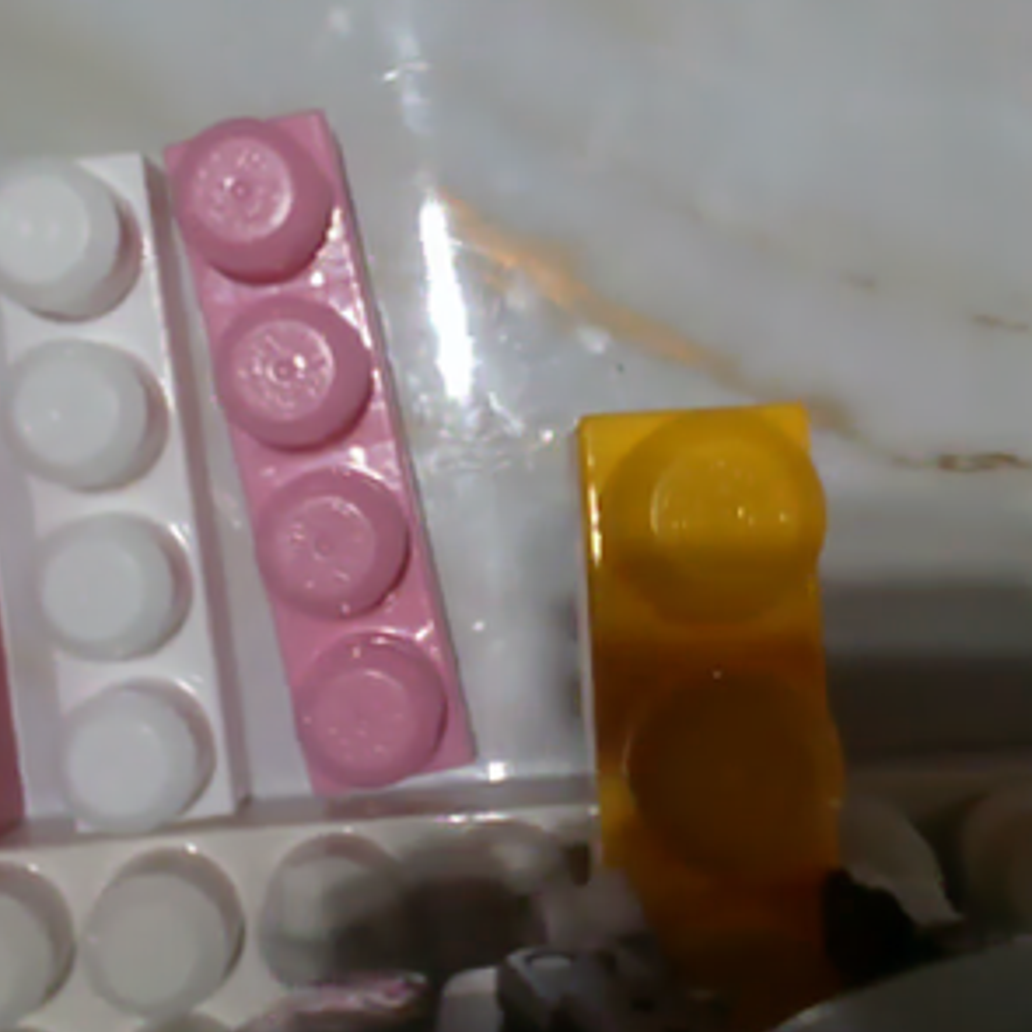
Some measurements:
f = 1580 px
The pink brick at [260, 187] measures 1.2 in across.
